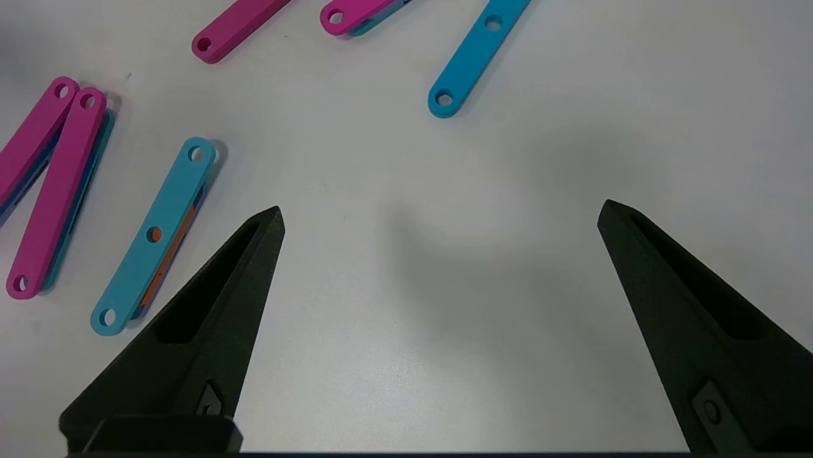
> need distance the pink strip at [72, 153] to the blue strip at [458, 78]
The distance is about 22.8 cm.
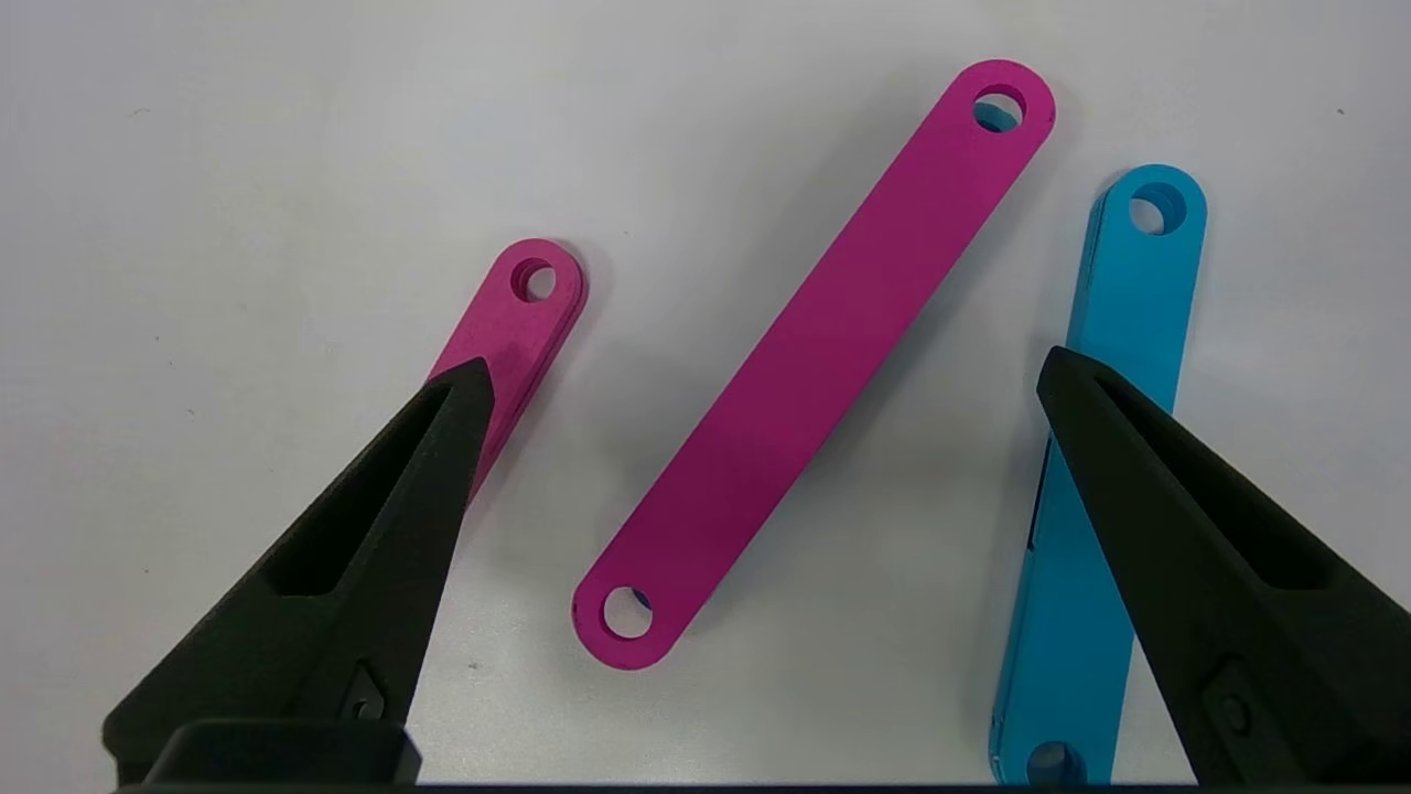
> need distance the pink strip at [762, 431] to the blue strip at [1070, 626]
The distance is about 6.3 cm.
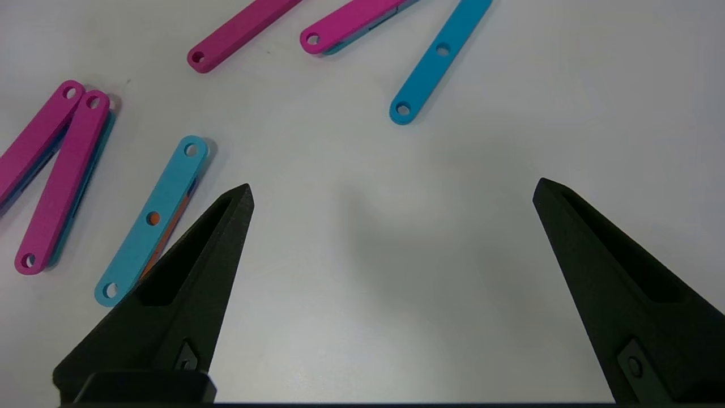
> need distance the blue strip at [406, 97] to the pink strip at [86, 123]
The distance is about 21.7 cm.
